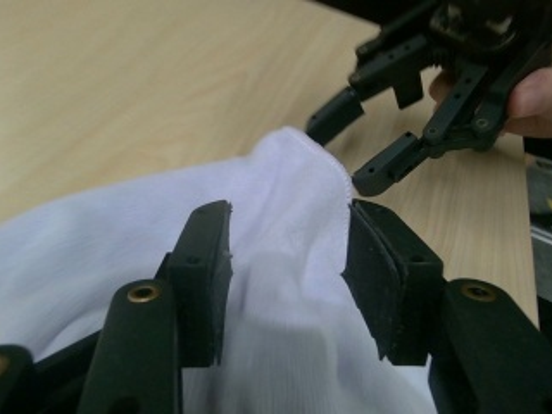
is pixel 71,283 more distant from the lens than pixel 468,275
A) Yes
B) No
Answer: B)
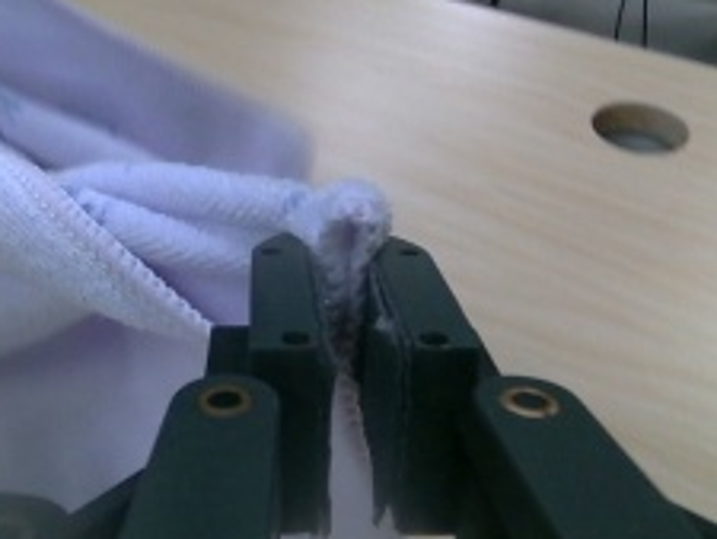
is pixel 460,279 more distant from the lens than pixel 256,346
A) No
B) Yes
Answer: B)
